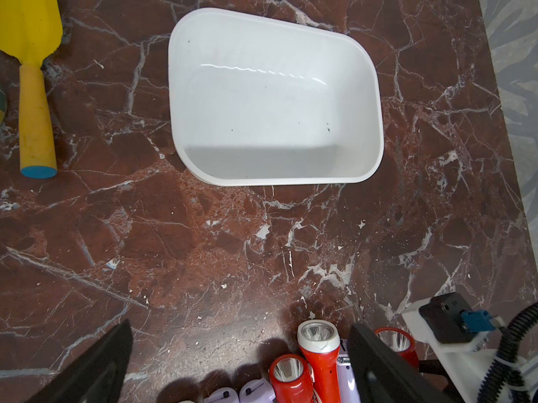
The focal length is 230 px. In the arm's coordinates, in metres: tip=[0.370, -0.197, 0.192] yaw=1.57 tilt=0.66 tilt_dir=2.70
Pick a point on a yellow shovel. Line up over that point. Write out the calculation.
Yellow shovel: pixel (19, 24)
Going straight down, the gripper lands at: (191, 270)
Offset right in the picture ≈ -0.168 m
Offset up in the picture ≈ 0.228 m
Picture right, in the arm's axes = (cos(yaw), sin(yaw)) = (cos(1.57), sin(1.57)) = (0.001, 1.000)
Picture up, in the arm's axes = (-sin(yaw), cos(yaw)) = (-1.000, 0.001)
Move = offset right * picture right + offset up * picture up = -0.168 * (0.001, 1.000) + 0.228 * (-1.000, 0.001) = (-0.228, -0.168) m
New position = tip + move = (0.370, -0.197) + (-0.228, -0.168) = (0.142, -0.365) m
Length of the move = sqrt((-0.228)^2 + (-0.168)^2) = 0.283 m
Lined up already (within 0.02 m)? 0.283 >= 0.02, so no
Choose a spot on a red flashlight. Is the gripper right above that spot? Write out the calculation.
Red flashlight: pixel (292, 382)
Going straight down, the gripper lands at: (191, 270)
Offset right in the picture ≈ 0.104 m
Offset up in the picture ≈ -0.110 m
Picture right, in the arm's axes = (cos(yaw), sin(yaw)) = (cos(1.57), sin(1.57)) = (0.001, 1.000)
Picture up, in the arm's axes = (-sin(yaw), cos(yaw)) = (-1.000, 0.001)
Move = offset right * picture right + offset up * picture up = 0.104 * (0.001, 1.000) + (-0.110) * (-1.000, 0.001) = (0.110, 0.104) m
New position = tip + move = (0.370, -0.197) + (0.110, 0.104) = (0.480, -0.093) m
Length of the move = sqrt(0.110^2 + 0.104^2) = 0.151 m
Lined up (within 0.02 m)? 0.151 >= 0.02, so no
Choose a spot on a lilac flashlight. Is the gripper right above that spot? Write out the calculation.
Lilac flashlight: pixel (257, 393)
Going straight down, the gripper lands at: (191, 270)
Offset right in the picture ≈ 0.070 m
Offset up in the picture ≈ -0.124 m
Picture right, in the arm's axes = (cos(yaw), sin(yaw)) = (cos(1.57), sin(1.57)) = (0.001, 1.000)
Picture up, in the arm's axes = (-sin(yaw), cos(yaw)) = (-1.000, 0.001)
Move = offset right * picture right + offset up * picture up = 0.070 * (0.001, 1.000) + (-0.124) * (-1.000, 0.001) = (0.124, 0.070) m
New position = tip + move = (0.370, -0.197) + (0.124, 0.070) = (0.494, -0.127) m
Length of the move = sqrt(0.124^2 + 0.070^2) = 0.142 m
Lined up (within 0.02 m)? 0.142 >= 0.02, so no
